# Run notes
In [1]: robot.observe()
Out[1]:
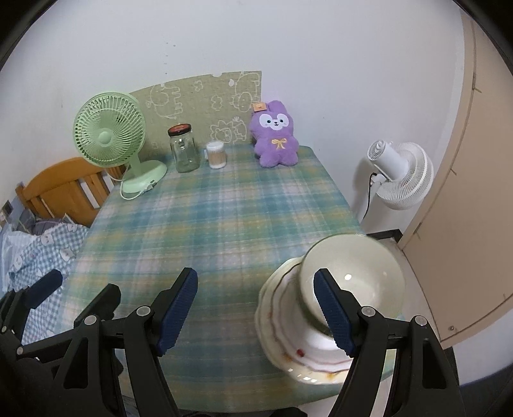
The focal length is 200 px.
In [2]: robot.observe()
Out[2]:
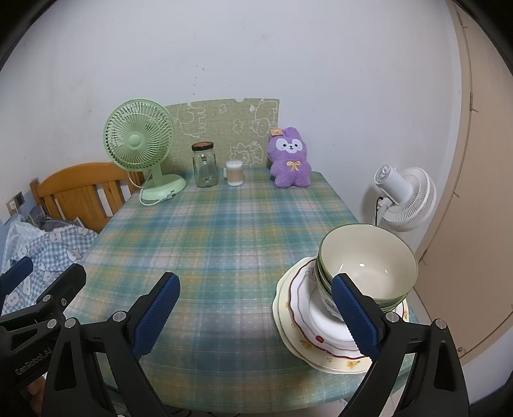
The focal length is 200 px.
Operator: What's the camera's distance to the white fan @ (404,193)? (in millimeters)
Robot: 602 mm
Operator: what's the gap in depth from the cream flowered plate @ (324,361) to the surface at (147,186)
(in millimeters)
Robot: 436 mm
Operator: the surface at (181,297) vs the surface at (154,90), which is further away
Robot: the surface at (154,90)
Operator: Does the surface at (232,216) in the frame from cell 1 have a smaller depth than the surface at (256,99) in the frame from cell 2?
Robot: yes
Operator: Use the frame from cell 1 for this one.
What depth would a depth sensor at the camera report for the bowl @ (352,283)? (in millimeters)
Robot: 226 mm
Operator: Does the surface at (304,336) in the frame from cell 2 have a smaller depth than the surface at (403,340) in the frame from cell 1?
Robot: no
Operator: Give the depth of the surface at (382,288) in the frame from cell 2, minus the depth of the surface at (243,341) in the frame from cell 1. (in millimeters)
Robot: -52 mm
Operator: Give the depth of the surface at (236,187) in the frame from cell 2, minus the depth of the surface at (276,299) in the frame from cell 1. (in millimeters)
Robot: 381 mm
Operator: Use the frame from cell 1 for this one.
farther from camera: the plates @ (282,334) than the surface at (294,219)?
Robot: no
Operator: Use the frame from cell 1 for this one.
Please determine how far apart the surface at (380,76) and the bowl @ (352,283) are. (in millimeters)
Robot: 761 mm
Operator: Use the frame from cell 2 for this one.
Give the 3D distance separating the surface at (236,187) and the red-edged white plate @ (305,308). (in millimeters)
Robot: 468 mm
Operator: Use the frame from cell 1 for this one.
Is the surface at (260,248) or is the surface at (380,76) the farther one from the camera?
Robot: the surface at (380,76)
